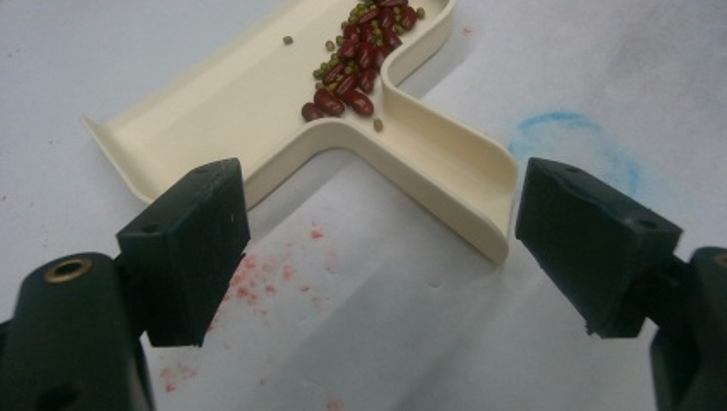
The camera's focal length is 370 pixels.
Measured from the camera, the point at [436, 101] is 16.4 centimetres away.
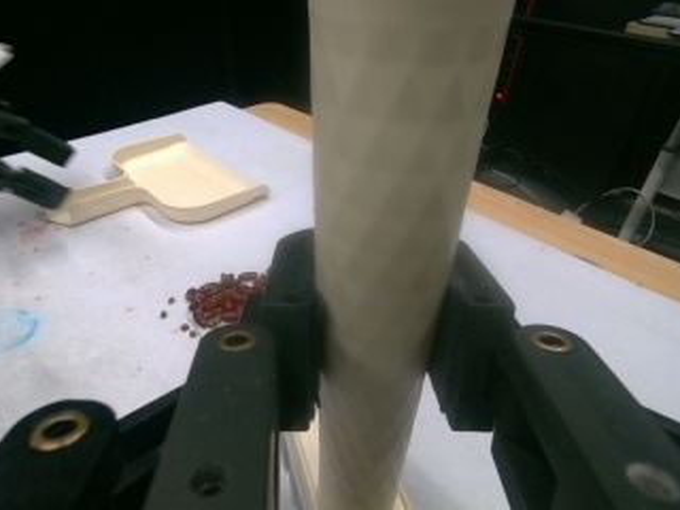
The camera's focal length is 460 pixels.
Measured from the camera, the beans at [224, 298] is 34.6 centimetres away.
